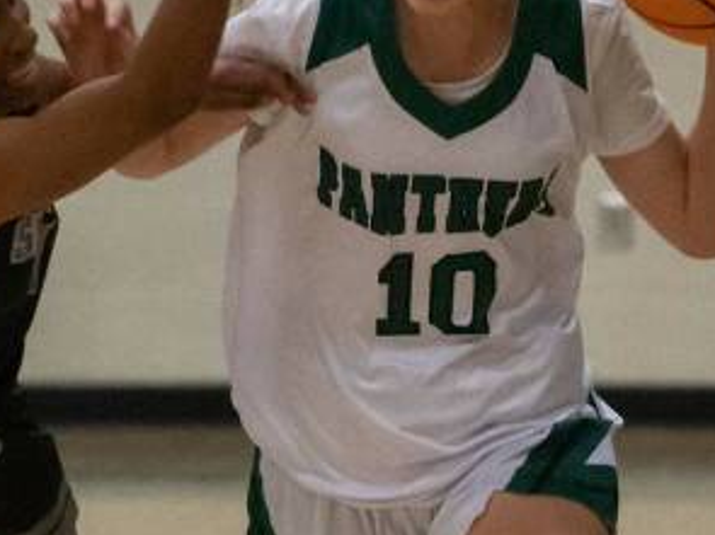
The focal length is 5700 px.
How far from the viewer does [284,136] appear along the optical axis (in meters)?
7.69

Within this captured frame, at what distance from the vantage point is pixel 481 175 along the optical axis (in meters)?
7.54

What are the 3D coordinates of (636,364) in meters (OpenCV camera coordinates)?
(0.88, 0.31, 18.04)

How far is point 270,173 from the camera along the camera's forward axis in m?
7.74

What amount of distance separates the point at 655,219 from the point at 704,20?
1.77ft

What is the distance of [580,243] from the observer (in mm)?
7935

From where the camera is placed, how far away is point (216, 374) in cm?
1831

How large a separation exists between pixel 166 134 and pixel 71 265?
35.7 feet

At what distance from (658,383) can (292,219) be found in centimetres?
1041

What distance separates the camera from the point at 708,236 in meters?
7.73

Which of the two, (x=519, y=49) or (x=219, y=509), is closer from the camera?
(x=519, y=49)

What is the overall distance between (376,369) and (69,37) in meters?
0.63

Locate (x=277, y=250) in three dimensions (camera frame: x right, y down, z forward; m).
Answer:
(-0.11, -0.02, 7.75)

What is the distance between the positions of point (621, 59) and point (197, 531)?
8.04 metres

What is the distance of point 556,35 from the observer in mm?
7714

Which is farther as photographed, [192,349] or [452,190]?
[192,349]

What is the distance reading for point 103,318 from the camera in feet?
59.9

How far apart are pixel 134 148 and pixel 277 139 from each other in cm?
94

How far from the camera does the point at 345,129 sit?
761cm

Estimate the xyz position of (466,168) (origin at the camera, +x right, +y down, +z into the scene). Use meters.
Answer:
(0.14, -0.13, 7.53)
